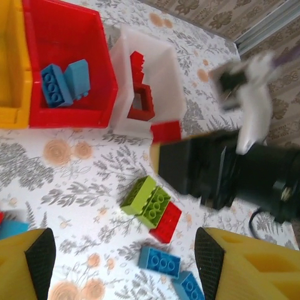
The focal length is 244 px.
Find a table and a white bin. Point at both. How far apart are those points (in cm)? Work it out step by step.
Table: at (74, 169), depth ≈ 36.6 cm
White bin: at (158, 69), depth ≈ 47.9 cm
Difference across the image ≈ 23.8 cm
Depth difference = 47.9 - 36.6 = 11.3 cm
Total distance = √(difference across the image² + depth difference²) = √(23.8² + 11.3²) = 26.3 cm
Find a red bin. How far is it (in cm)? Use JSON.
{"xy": [68, 118], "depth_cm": 34.2}
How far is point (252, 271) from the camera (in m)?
0.06
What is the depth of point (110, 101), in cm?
36.0
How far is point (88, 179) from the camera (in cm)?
37.2
